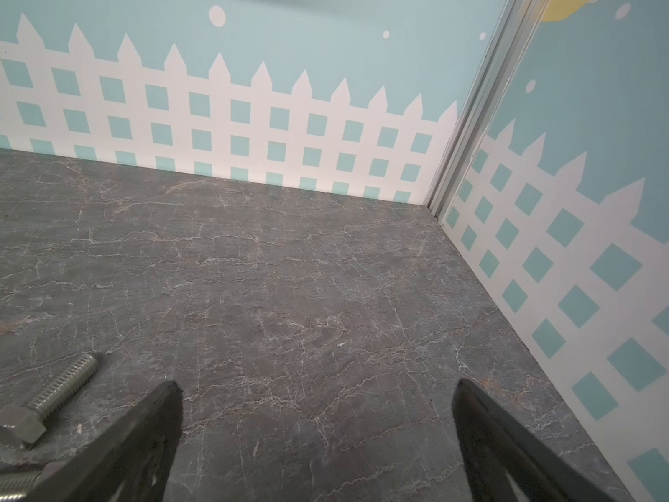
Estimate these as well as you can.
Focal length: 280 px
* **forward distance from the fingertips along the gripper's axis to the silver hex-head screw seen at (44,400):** 5.1 cm
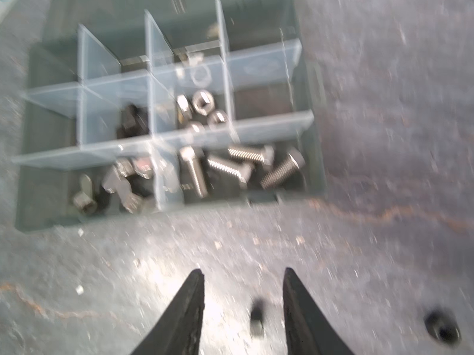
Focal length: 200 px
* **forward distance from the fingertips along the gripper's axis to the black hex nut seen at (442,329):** 3.6 cm
